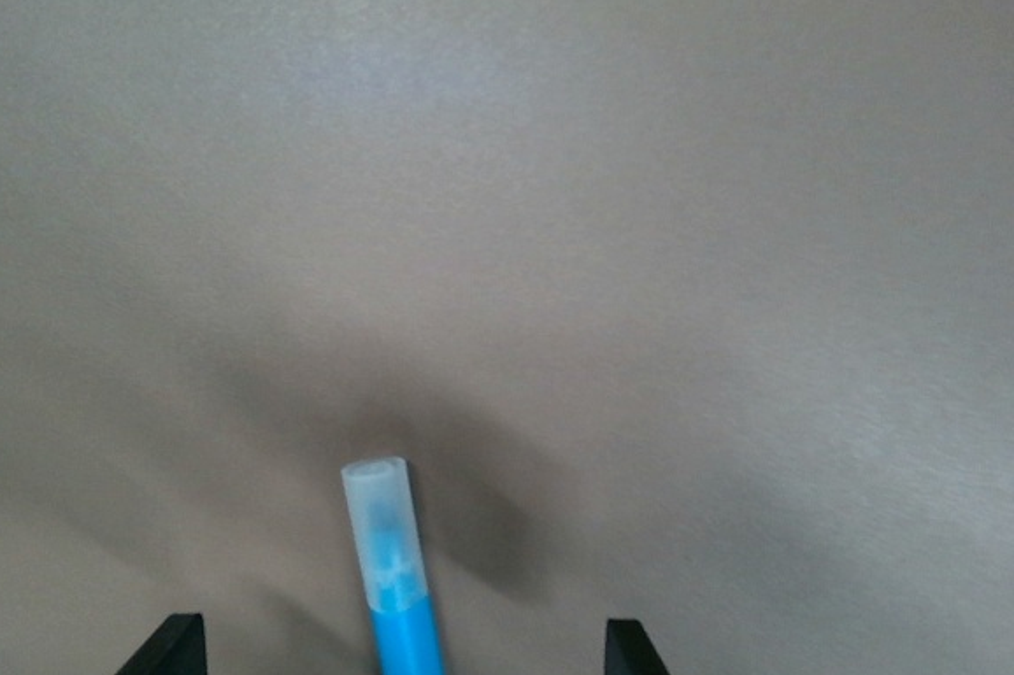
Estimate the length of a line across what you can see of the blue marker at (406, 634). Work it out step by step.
Real size: about 1.6 cm
Opposite edges: (375, 641), (438, 629)
Size in the image = sqrt((438 - 375)^2 + (641 - 629)^2) = 64 px
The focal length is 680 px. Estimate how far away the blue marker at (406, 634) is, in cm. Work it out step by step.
Distance = focal length * real size / size in the image = 680 * 1.6 / 64 = 17.0 cm
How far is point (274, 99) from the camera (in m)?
0.153
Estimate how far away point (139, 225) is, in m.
0.161
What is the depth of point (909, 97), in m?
0.144
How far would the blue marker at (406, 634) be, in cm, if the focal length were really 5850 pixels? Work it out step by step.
Distance = focal length * real size / size in the image = 5850 * 1.6 / 64 = 146.2 cm
